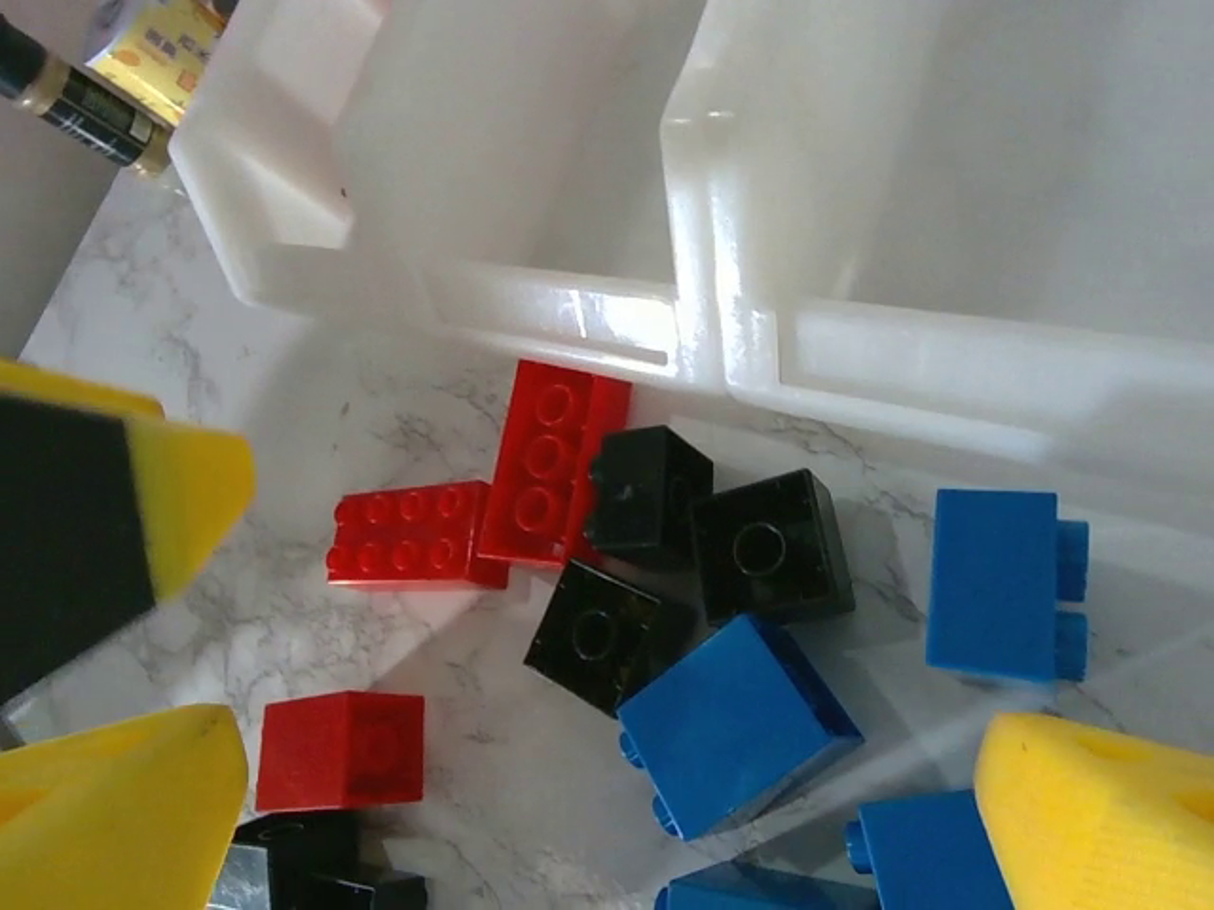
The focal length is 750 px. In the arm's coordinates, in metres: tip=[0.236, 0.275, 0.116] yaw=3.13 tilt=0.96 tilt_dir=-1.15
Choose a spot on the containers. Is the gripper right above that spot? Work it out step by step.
Containers: at (552, 306)
Spot straight below the gripper: (792, 761)
Gap right in the image ≈ -0.052 m
Gap up in the image ≈ 0.117 m
Image right, in the arm's axes = (cos(yaw), sin(yaw)) = (cos(3.13), sin(3.13)) = (-1.000, 0.012)
Image up, in the arm's axes = (-sin(yaw), cos(yaw)) = (-0.012, -1.000)
Move = gap right * image right + gap up * image up = -0.052 * (-1.000, 0.012) + 0.117 * (-0.012, -1.000) = (0.051, -0.118) m
Target = tip + move = (0.236, 0.275) + (0.051, -0.118) = (0.287, 0.157) m
Length of the move = sqrt(0.051^2 + (-0.118)^2) = 0.129 m
Lined up (within 0.02 m)? 0.129 >= 0.02, so no
